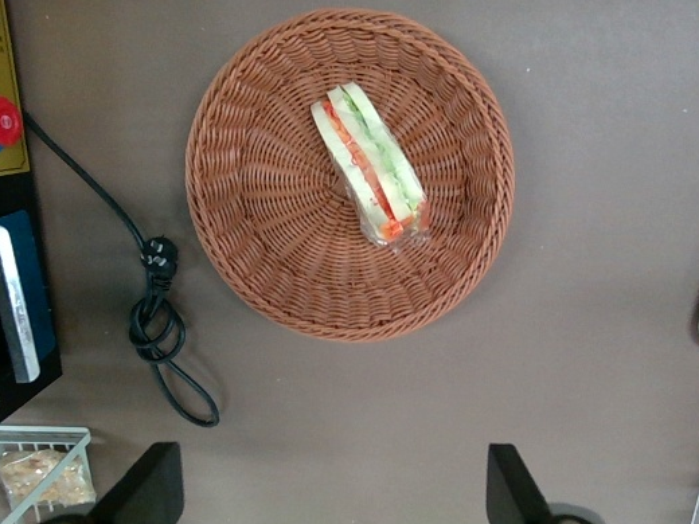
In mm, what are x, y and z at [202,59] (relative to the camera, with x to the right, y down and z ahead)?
(-137, -189, 503)

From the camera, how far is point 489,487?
5.51 inches

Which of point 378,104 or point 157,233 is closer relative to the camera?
point 378,104

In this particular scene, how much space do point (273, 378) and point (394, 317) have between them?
17.3cm

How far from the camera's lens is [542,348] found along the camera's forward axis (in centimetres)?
54.8

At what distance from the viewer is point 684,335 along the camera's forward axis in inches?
20.77

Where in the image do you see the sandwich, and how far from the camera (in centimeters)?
(371, 168), 41.8 centimeters

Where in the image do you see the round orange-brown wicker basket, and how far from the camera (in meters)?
(253, 225), 0.530 meters

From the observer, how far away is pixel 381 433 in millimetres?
598

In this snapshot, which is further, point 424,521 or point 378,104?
point 424,521

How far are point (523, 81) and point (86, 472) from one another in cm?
63.7

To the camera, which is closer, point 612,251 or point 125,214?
point 612,251

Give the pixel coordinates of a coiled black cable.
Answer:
(160, 325)

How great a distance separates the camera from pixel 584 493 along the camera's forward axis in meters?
0.593

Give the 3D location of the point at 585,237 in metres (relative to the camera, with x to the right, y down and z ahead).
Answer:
(0.236, -0.025, 0.511)

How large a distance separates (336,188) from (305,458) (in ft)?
1.076

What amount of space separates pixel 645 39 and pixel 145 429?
2.190ft

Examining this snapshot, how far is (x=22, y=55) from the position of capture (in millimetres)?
518

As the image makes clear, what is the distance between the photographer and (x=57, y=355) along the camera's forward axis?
1.911ft

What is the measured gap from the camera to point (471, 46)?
1.558 feet
